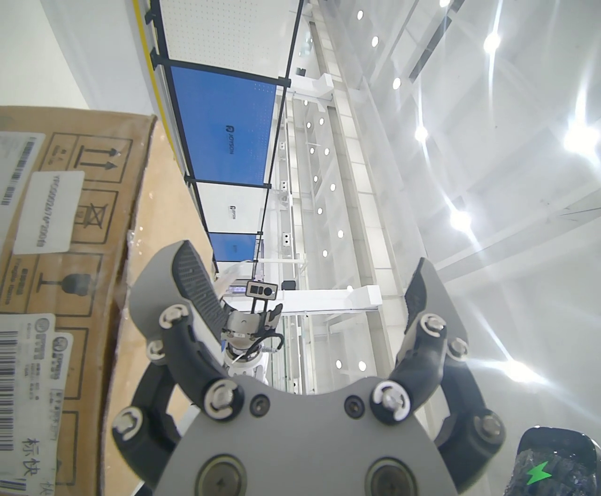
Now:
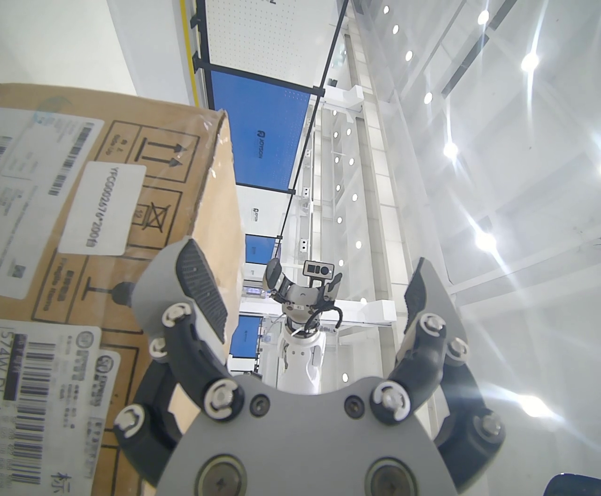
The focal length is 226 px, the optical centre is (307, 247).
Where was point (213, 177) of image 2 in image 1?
[150, 176]
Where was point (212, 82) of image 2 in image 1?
[174, 79]
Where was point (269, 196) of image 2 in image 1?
[245, 192]
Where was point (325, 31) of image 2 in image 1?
[286, 20]
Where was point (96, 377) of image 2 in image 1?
[54, 355]
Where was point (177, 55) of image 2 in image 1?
[134, 53]
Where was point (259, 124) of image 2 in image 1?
[227, 119]
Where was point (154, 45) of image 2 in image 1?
[108, 44]
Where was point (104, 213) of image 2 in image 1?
[50, 216]
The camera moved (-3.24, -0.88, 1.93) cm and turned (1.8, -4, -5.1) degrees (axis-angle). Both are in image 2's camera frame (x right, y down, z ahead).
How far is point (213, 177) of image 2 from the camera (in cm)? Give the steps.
Match in image 1: (150, 176)
Lens distortion: too large to triangulate
Estimated depth ≈ 13.3 cm
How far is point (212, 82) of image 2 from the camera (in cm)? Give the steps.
Match in image 1: (174, 79)
Lens distortion: too large to triangulate
Estimated depth ≈ 199.5 cm
